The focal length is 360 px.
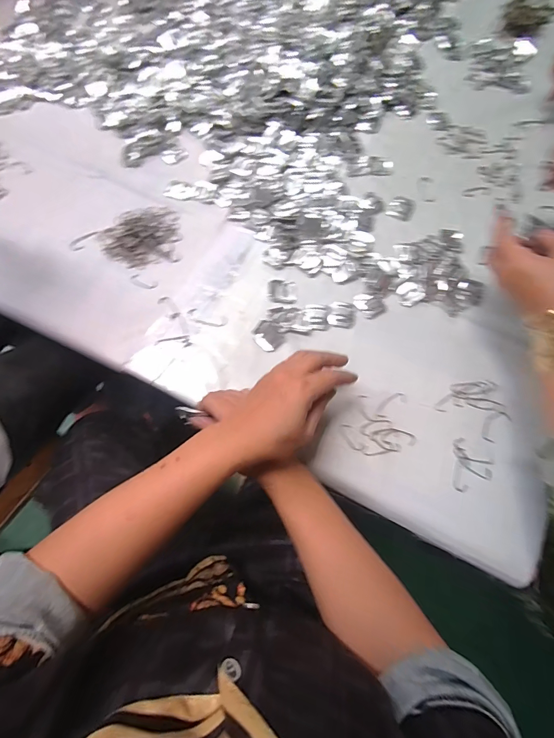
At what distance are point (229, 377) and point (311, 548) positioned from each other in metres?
0.210

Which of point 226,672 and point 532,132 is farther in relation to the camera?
point 532,132

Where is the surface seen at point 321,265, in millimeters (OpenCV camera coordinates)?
(60, -139, 483)

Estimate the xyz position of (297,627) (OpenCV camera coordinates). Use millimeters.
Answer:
(16, 206, 287)

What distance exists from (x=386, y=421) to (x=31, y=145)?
67.4 centimetres

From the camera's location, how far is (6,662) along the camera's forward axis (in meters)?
0.220

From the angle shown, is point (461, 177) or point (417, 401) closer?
point (417, 401)

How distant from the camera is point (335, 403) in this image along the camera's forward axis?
0.428 m

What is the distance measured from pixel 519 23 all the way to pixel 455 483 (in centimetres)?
82.5

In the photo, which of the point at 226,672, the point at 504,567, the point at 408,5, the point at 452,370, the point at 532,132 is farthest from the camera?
the point at 408,5

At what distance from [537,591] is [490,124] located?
2.230ft

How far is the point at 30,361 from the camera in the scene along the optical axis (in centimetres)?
52.9

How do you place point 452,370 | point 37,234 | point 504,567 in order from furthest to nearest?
1. point 37,234
2. point 452,370
3. point 504,567

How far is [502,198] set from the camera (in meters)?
0.522

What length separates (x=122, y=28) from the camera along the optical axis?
65.9 centimetres

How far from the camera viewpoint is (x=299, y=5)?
0.664 metres

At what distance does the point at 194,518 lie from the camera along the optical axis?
1.458 ft

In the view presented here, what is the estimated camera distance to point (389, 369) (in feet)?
1.460

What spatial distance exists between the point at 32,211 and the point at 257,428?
480 millimetres

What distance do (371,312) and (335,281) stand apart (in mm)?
64

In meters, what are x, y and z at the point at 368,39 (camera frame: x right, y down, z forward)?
(0.150, -0.542, 0.590)

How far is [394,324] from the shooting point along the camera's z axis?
464mm

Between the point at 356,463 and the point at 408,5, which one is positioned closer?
the point at 356,463
